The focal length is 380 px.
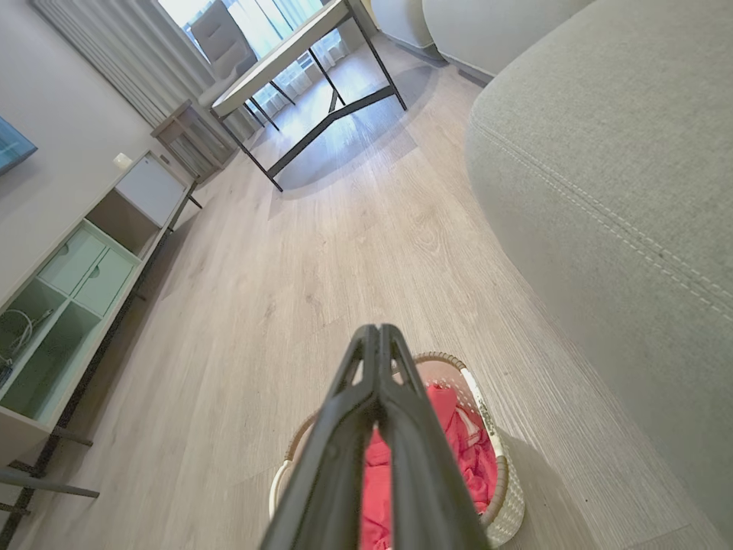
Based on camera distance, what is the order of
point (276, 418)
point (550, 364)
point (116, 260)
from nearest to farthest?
point (550, 364), point (276, 418), point (116, 260)

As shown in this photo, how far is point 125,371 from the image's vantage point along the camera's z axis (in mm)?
1630

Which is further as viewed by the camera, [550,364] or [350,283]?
[350,283]

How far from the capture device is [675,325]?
0.214 meters

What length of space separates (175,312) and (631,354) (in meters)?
1.795

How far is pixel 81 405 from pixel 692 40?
2.241 m

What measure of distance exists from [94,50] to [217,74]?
1196 mm

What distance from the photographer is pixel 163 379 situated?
4.414 feet

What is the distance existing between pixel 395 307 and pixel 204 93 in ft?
12.428

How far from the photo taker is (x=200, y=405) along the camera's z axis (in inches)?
42.48

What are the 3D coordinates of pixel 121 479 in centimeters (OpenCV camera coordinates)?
(-70.7, 59.1, 108.8)

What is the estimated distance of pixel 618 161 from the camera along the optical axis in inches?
10.07

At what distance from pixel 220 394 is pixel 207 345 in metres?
0.296

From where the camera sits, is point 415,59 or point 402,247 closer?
point 402,247

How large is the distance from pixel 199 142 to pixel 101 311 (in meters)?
2.466

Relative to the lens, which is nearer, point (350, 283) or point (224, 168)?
point (350, 283)

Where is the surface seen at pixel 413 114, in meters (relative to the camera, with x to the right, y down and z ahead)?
(0.192, -0.652, 1.527)

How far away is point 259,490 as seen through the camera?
0.741 metres

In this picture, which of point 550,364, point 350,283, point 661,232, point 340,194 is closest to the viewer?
point 661,232

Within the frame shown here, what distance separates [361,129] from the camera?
1820 mm

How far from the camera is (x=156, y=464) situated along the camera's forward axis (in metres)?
1.024

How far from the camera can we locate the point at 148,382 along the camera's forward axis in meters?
1.403

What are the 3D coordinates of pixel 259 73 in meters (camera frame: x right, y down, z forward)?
(-0.450, -0.847, 1.582)
